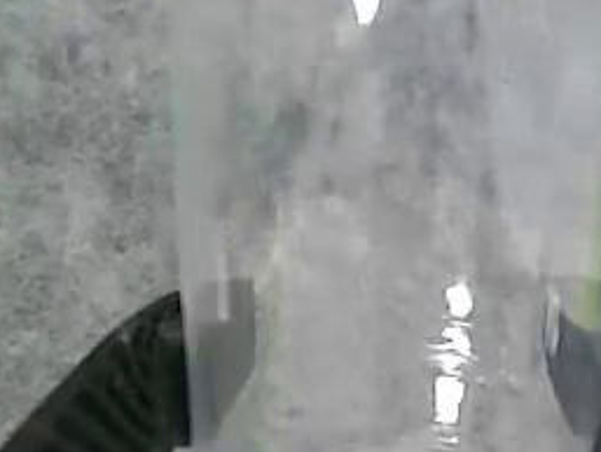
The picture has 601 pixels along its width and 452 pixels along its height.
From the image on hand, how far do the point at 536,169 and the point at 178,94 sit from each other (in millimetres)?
49

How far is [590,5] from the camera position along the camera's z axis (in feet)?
0.422

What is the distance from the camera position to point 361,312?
0.145 m

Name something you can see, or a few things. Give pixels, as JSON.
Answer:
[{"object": "clear topless bottle", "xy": [412, 48]}]

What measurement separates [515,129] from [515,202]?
0.034ft

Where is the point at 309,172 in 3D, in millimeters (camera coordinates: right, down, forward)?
(1, -7, 137)

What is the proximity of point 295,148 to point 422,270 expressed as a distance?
0.024 m

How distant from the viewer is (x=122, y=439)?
105 mm

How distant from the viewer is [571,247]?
14.3 cm

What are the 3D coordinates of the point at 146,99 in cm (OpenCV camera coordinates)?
(-2.1, -1.7, 14.6)

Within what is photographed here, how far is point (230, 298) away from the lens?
0.481 ft

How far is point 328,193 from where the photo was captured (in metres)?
0.138

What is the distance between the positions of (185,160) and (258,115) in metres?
0.014

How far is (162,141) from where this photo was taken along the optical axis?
0.486 ft

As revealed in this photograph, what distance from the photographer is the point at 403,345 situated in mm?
148
